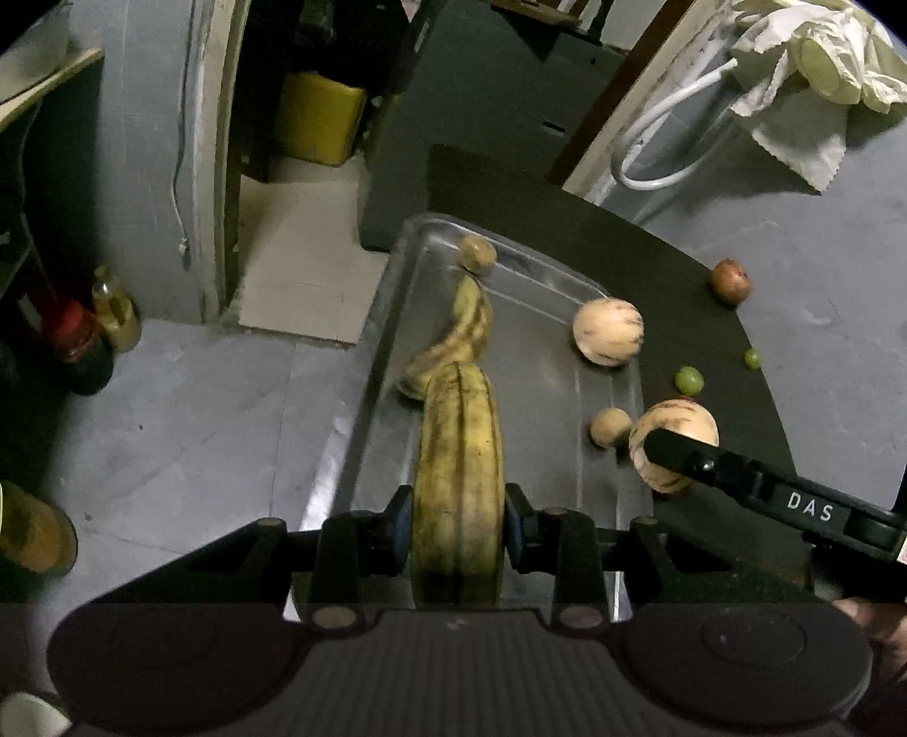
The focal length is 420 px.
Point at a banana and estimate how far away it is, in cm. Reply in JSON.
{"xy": [458, 497], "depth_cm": 12.7}
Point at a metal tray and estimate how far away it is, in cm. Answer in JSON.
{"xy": [549, 392], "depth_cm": 28.5}
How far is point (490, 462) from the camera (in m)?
0.137
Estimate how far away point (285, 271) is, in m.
1.145
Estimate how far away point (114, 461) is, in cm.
72.7
